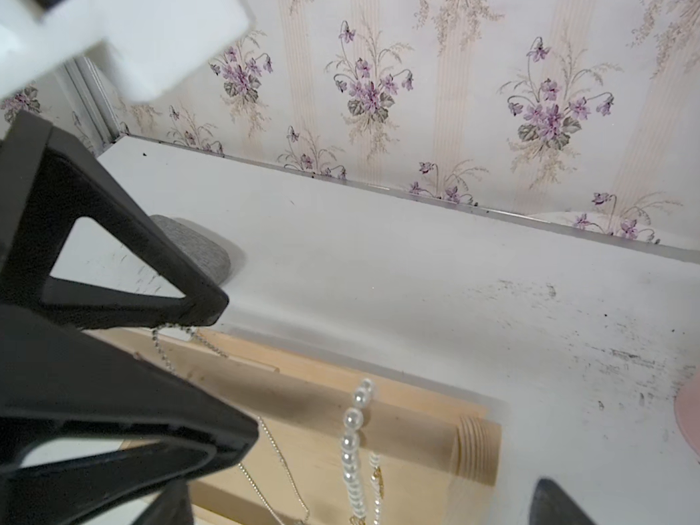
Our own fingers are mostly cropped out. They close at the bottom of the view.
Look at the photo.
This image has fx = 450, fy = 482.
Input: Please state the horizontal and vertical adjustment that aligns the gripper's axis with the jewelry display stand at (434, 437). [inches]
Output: right: 1.2, then down: 1.8
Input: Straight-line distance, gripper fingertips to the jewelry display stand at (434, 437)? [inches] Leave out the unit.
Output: 3.2
